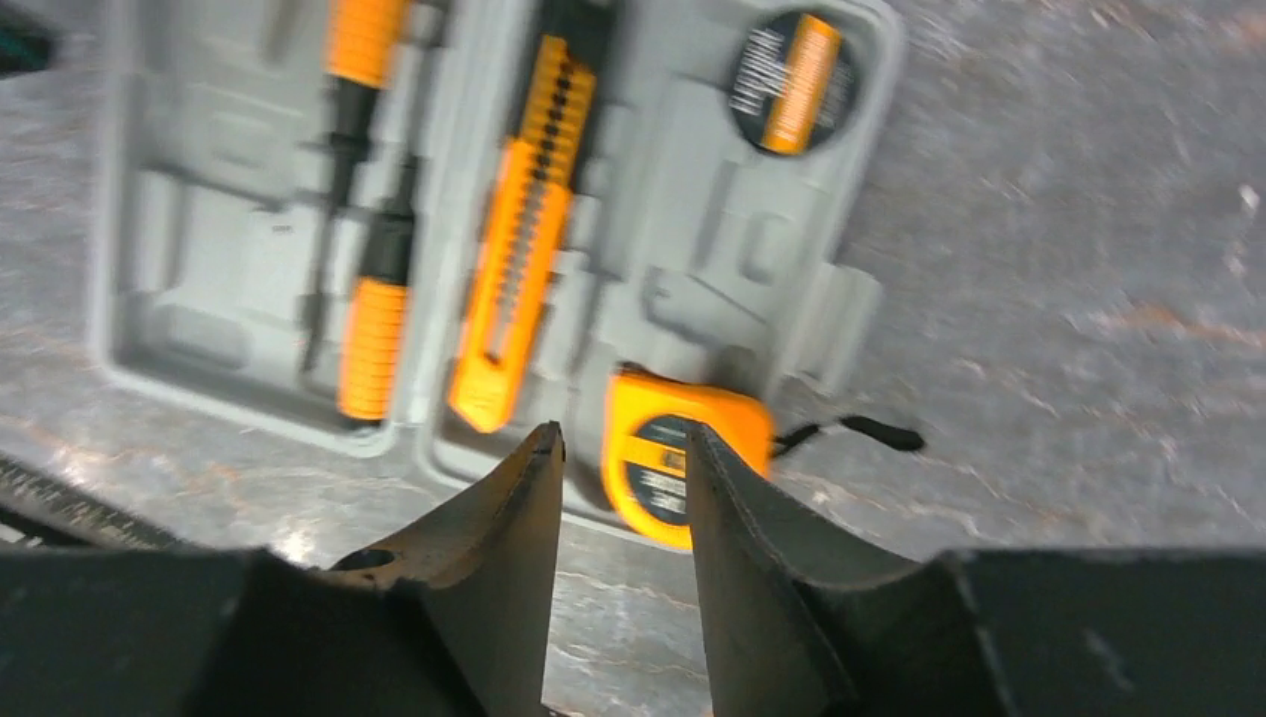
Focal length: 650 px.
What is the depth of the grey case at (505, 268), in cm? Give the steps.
Real size ≈ 29.0 cm
Edge pixels: (94, 268), (854, 268)
Apparent size = 854 - 94 = 760 px
Distance = focal length × real size / apparent size = 650 × 29.0 / 760 = 24.8 cm
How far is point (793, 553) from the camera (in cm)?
7.4
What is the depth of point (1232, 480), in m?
0.255
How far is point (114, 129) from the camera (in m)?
0.234
